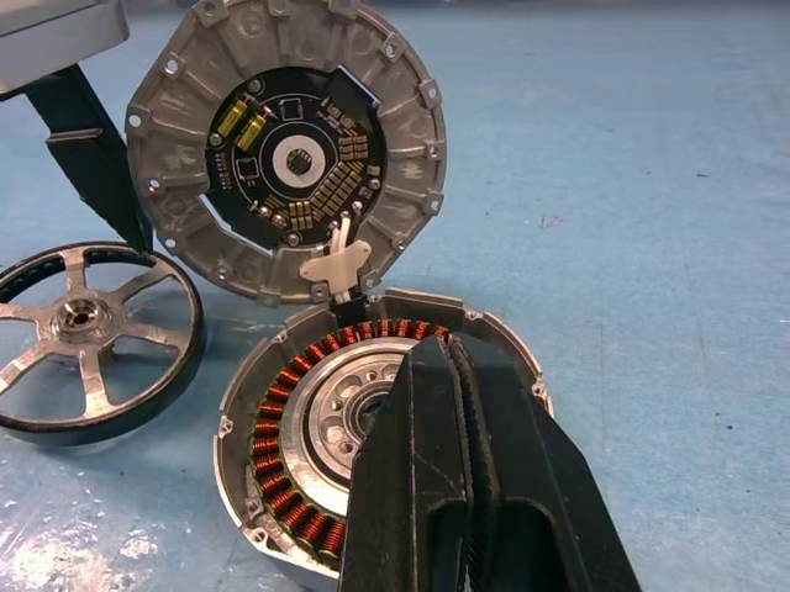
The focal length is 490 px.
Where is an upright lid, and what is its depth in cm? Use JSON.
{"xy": [285, 148], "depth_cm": 14.9}
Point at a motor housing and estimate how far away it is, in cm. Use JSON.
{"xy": [296, 456], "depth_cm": 14.3}
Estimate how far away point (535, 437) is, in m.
0.07
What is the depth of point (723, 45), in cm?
36.1
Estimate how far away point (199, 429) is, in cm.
18.7
